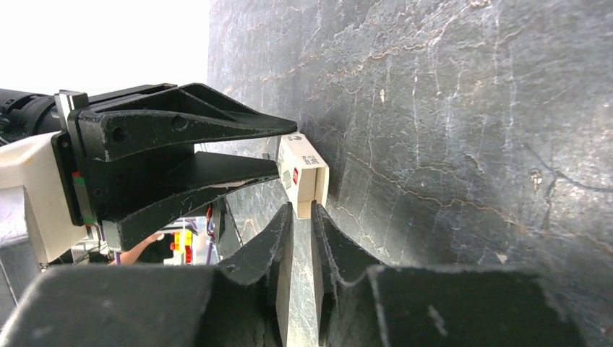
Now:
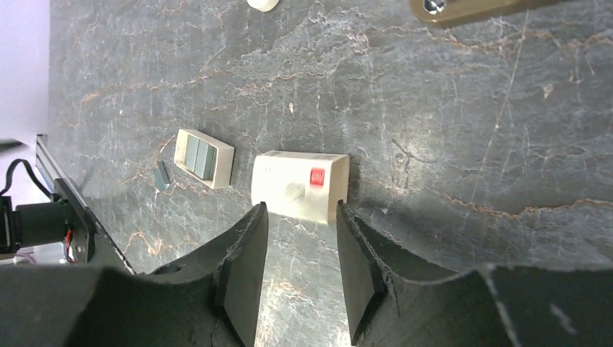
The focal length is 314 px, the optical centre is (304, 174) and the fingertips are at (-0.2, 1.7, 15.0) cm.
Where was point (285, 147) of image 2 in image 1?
[373, 146]
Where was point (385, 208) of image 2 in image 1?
[503, 254]
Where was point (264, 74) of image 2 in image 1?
[355, 54]
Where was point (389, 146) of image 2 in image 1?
[519, 155]
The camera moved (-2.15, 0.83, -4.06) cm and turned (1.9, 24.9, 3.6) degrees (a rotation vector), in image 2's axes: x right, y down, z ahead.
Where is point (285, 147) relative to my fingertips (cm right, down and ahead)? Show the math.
Same point in image 1: (373, 146)
Lens distortion: small
With the camera's turn undone = (373, 146) rotated by (-1.9, -24.9, -3.6) degrees = (233, 157)
Shift in x = 233 − 285 = -52 px
Pixels from centre = 233 − 304 = -71 px
Depth = (focal length × move right − pixels from centre × move ahead) ÷ shift = (314 × (-2.15) − (-71) × (-4.06)) ÷ (-52) = (-675.1 − 288.26) ÷ (-52) = -963.36 ÷ (-52) = 18.5 cm
Right of the camera = (x − centre x) × depth ÷ focal length = (285 − 304) × 18.5 ÷ 314 = -1.1 cm
Down from the camera = (y − centre y) × depth ÷ focal length = (147 − 174) × 18.5 ÷ 314 = -1.6 cm
Offset = (right, down, depth) − fingertips = (-1.1, -1.6, 18.5) − (-0.2, 1.7, 15.0) = (-0.9, -3.3, 3.5) cm
Would the fingertips close on that exact spot? no
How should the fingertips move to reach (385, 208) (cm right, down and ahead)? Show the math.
Same point in image 1: (503, 254)
Lens distortion: small
With the camera's turn undone = (503, 254) rotated by (-1.9, -24.9, -3.6) degrees = (350, 245)
Shift in y = 245 − 208 = 37 px
Pixels from centre = 245 − 174 = 71 px
Depth = (focal length × move down − pixels from centre × move ahead) ÷ shift = (314 × 0.83 − 71 × (-4.06)) ÷ 37 = (260.62 − (-288.26)) ÷ 37 = 548.88 ÷ 37 = 14.8 cm
Right of the camera = (x − centre x) × depth ÷ focal length = (385 − 304) × 14.8 ÷ 314 = 3.8 cm
Down from the camera = (y − centre y) × depth ÷ focal length = (208 − 174) × 14.8 ÷ 314 = 1.6 cm
Offset = (right, down, depth) − fingertips = (3.8, 1.6, 14.8) − (-0.2, 1.7, 15.0) = (4.0, -0.1, -0.2) cm
Would the fingertips close on that exact spot? maybe
